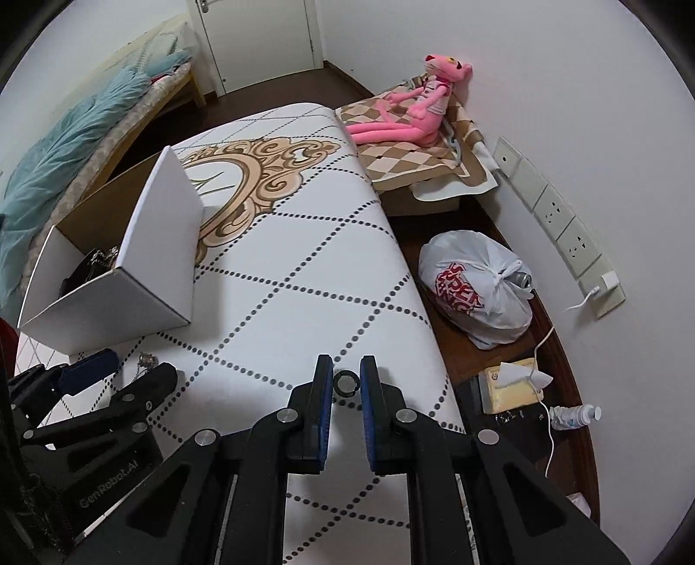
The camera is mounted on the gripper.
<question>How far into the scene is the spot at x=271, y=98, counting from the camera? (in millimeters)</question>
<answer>1385 millimeters</answer>
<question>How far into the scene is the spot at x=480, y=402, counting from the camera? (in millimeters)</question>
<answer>476 millimeters</answer>
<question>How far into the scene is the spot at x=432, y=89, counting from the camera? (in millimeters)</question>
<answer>496 millimeters</answer>
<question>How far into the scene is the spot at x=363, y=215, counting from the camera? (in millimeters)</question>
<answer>184 millimeters</answer>
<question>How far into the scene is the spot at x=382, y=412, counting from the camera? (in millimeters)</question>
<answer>82 millimeters</answer>
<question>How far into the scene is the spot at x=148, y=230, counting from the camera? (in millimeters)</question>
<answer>120 millimeters</answer>
